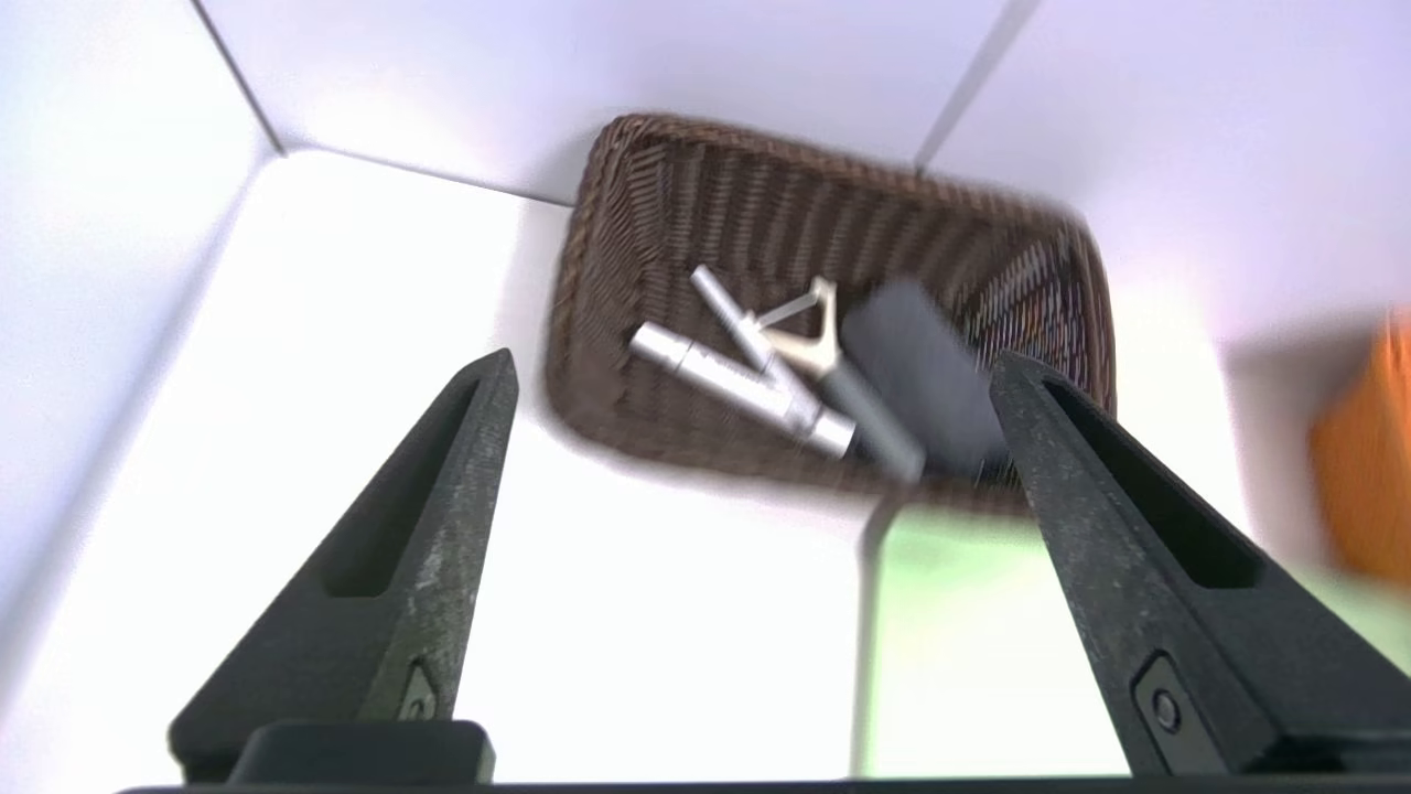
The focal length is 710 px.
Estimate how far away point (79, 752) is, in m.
0.34
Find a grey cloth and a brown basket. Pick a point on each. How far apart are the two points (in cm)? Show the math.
Grey cloth: at (908, 351), depth ≈ 46.1 cm
Brown basket: at (708, 194), depth ≈ 44.8 cm
Gap across the image ≈ 16.3 cm
Depth gap = 46.1 − 44.8 = 1.3 cm
Straight-line distance = √(gap across the image² + depth gap²) = √(16.3² + 1.3²) = 16.4 cm
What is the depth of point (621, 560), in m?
0.41
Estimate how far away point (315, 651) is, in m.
0.07
